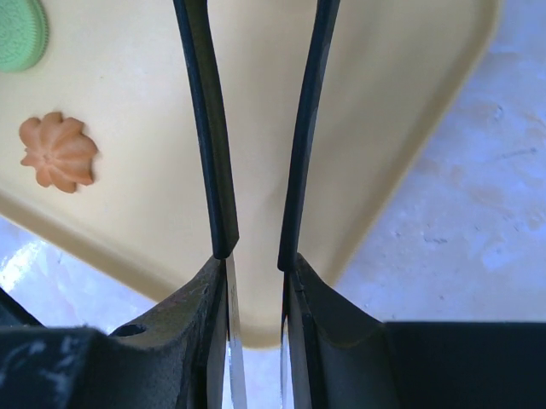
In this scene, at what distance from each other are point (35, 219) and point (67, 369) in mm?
222

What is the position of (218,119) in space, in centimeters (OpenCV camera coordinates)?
(-1.7, -2.6, 11.5)

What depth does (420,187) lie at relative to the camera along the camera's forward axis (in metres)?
0.190

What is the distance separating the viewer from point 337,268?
198 mm

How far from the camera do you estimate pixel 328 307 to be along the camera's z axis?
88 mm

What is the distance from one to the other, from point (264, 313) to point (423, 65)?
154 millimetres

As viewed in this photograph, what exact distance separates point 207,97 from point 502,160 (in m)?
0.150

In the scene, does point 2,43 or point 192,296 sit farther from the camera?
point 2,43

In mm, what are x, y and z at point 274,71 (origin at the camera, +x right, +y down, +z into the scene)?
(1, -64, 178)

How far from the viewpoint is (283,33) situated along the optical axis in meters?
0.173

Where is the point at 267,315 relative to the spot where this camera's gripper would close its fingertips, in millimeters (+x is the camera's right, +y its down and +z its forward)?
(1, 44, 66)

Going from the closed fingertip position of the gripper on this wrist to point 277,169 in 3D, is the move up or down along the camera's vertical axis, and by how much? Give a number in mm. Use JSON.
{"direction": "up", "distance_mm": 39}

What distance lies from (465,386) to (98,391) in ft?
0.113

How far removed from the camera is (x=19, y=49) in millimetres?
186

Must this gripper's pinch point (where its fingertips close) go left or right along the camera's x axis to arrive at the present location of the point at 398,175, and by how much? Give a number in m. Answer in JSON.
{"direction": "right", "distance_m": 0.064}

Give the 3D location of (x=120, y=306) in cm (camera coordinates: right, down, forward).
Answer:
(-10.0, 6.7, 24.0)

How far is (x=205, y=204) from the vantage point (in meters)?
0.202

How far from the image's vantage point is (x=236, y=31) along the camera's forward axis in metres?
0.176

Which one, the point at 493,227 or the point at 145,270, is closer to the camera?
the point at 493,227

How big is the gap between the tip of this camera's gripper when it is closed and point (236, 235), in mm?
24

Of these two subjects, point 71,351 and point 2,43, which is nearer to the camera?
point 71,351

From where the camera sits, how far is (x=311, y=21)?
0.169m

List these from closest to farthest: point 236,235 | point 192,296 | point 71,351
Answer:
point 71,351 < point 192,296 < point 236,235

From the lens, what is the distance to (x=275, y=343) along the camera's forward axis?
22.0cm

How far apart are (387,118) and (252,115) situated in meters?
0.065

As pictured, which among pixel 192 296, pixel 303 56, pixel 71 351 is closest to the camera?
pixel 71 351
